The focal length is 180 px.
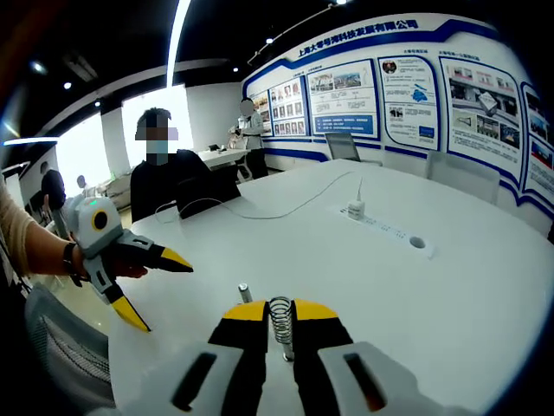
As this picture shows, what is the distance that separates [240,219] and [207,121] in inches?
174.35

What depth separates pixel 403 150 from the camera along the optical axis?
5.293 feet

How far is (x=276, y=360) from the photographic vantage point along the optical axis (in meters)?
0.158

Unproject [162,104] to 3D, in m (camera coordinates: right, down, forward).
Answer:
(-2.741, -2.542, 2.978)

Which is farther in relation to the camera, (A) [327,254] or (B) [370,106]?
(B) [370,106]

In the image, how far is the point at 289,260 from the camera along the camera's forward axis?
1.040 ft

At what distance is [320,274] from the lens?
10.91 inches

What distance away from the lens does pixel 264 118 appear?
12.160ft

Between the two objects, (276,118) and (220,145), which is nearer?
(276,118)

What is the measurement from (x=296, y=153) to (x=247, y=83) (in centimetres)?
252.8

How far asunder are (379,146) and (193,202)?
2.137 metres

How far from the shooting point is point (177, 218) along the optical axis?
0.530 meters

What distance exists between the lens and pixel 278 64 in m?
2.614

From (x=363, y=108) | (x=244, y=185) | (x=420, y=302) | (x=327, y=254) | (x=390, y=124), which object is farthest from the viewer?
(x=363, y=108)

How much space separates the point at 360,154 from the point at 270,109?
2277 mm

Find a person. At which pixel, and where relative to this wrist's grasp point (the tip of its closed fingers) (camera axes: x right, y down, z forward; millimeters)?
(160, 178), offset (-494, -206, 491)

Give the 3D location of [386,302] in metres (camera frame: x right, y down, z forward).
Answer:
(0.149, 0.124, 0.203)

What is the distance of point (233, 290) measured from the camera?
26.2 centimetres
